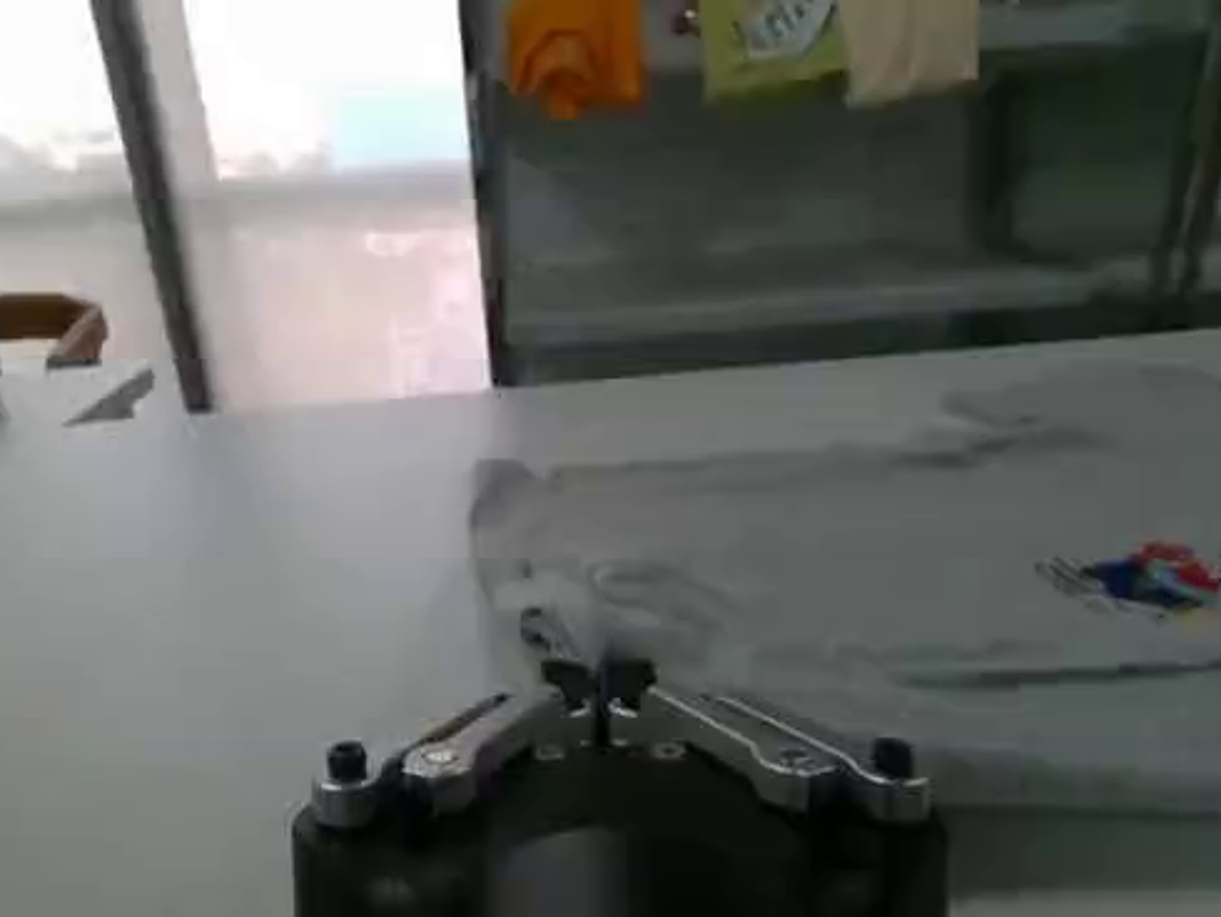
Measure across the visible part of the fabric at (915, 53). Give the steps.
Real size ≈ 18.7 cm
Edges: (845, 53), (978, 53)
Apparent size = 978 − 845 = 133 px
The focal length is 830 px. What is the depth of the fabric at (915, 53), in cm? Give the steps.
Distance = focal length × real size ÷ apparent size = 830 × 18.7 ÷ 133 = 116.7 cm
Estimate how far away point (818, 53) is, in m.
1.088
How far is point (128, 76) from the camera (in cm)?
161.4
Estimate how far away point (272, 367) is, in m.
1.840
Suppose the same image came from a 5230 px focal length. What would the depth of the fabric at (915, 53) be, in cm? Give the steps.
Distance = focal length × real size ÷ apparent size = 5230 × 18.7 ÷ 133 = 735.3 cm
